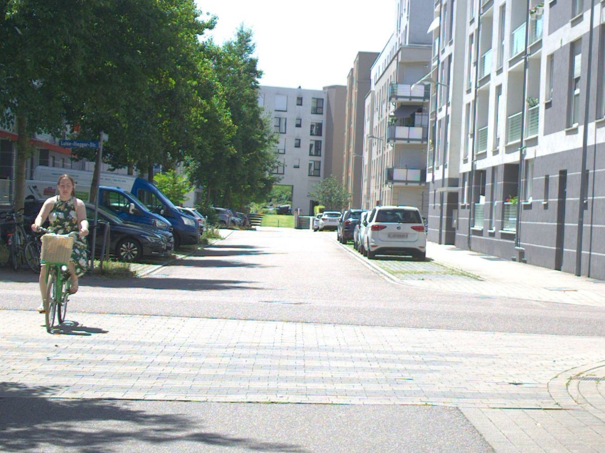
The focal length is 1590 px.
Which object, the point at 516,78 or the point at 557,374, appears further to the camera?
the point at 516,78

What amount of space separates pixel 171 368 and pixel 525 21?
39977 millimetres

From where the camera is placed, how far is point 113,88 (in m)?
33.8

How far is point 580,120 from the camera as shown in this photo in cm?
4125

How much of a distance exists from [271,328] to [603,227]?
63.8 ft

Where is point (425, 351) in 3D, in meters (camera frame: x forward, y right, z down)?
(17.14, 1.32, 1.35)

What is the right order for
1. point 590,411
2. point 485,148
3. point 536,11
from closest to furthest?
1. point 590,411
2. point 536,11
3. point 485,148

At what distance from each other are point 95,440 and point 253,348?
6.65 meters

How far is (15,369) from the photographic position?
46.9ft

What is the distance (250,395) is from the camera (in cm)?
1294

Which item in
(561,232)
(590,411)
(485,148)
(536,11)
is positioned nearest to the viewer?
(590,411)

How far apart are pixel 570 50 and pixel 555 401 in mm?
31550

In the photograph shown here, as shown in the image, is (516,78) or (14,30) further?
(516,78)

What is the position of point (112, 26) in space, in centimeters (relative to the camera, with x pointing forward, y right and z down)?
(3392, -404, -424)

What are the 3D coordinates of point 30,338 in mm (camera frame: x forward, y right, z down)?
(17124, -2918, 1194)

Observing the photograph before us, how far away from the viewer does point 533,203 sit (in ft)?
159

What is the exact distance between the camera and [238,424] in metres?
11.2

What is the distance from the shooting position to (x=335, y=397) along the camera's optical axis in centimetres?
1286

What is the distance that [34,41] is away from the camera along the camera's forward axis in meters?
32.8

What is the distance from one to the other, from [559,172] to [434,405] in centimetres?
3249

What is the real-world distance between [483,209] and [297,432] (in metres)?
51.1

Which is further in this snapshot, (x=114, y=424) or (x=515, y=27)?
(x=515, y=27)

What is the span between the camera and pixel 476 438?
10.6 m
